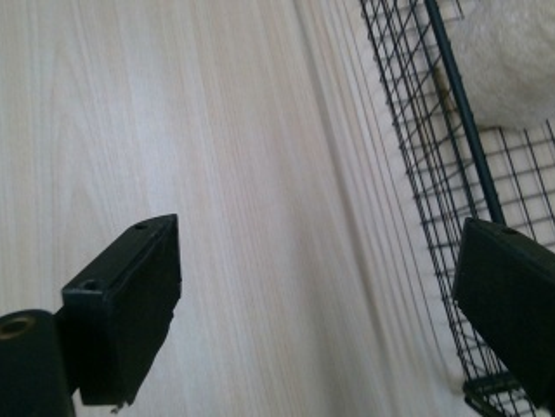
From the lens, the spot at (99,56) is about 21.7 cm away.
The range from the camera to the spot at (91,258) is 19.8 cm.
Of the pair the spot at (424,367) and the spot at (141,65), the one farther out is the spot at (141,65).
